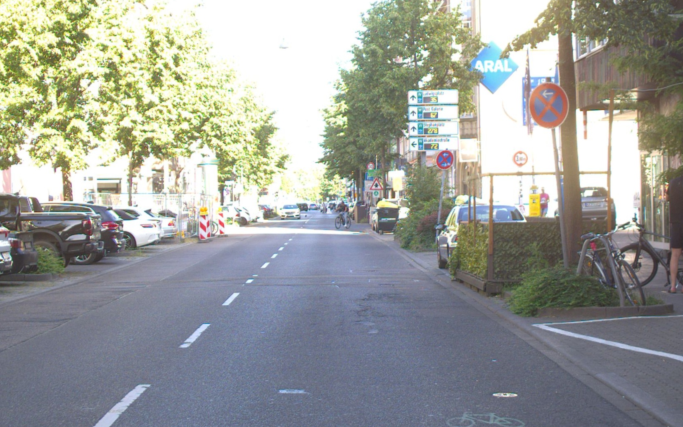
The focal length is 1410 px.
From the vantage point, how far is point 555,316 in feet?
58.0

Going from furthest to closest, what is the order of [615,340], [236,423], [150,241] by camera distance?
[150,241], [615,340], [236,423]

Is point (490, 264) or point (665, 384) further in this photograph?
point (490, 264)

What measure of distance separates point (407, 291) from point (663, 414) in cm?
1445

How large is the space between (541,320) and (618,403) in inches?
274

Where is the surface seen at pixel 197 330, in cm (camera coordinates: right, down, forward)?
(-170, 136, 1663)

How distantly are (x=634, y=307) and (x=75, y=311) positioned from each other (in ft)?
26.8

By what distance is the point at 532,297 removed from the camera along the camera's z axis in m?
18.9

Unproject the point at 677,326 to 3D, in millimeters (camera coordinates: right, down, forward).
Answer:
(3772, 1262, 15914)

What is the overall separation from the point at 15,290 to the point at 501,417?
1713 centimetres

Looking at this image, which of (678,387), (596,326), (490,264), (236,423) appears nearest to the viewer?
(236,423)

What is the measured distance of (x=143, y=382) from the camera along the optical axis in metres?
11.8

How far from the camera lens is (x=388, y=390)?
445 inches

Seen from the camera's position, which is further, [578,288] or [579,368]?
[578,288]

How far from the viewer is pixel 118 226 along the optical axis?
122 feet

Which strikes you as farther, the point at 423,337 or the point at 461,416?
the point at 423,337

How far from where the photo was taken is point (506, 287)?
70.9 feet

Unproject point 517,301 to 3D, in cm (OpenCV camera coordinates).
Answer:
(260, 130, 2095)

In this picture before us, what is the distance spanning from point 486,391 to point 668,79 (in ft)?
51.1

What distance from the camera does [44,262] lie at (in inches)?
1099

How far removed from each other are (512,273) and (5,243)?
9126 mm

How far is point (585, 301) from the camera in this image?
17548mm

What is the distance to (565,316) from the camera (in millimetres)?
17560
